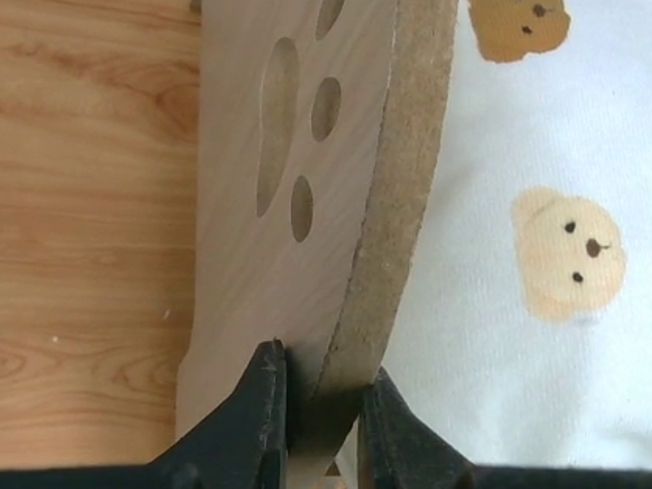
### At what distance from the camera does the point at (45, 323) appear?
Roughly 0.346 m

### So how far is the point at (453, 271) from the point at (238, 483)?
Roughly 0.126 m

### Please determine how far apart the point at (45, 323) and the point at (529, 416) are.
Roughly 0.278 m

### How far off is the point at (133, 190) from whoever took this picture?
Roughly 0.383 m

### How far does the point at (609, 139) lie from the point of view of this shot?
Roughly 0.192 m

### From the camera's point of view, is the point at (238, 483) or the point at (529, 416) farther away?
The point at (529, 416)

